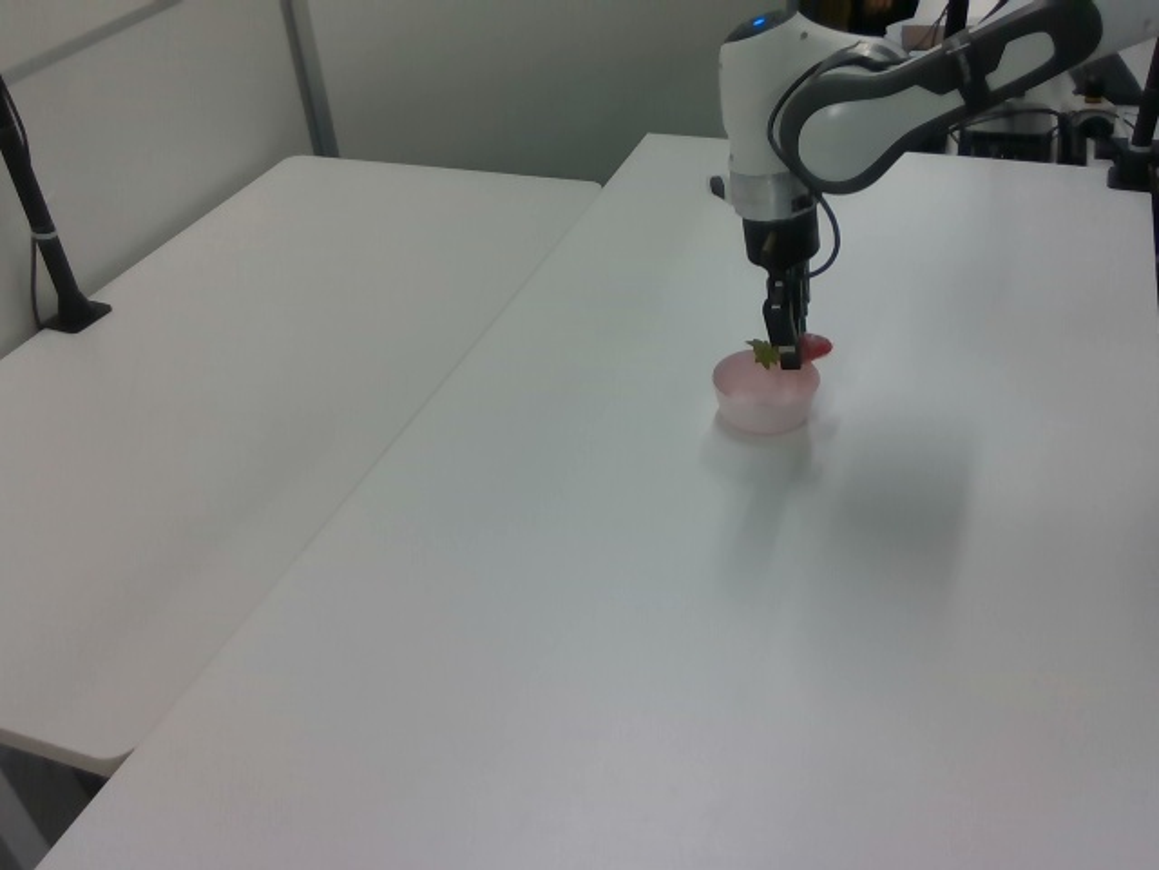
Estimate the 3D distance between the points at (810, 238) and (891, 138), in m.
0.195
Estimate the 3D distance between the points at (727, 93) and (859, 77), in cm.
14.5
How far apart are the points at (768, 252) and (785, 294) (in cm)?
4.7
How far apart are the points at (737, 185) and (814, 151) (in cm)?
15.4
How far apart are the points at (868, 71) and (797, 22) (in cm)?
9.7
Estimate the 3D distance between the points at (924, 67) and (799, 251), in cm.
24.9
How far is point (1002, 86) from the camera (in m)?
0.874
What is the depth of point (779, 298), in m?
1.110
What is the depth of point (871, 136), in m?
0.912
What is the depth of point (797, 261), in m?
1.104
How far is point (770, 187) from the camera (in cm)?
105.5
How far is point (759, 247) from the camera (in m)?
1.106
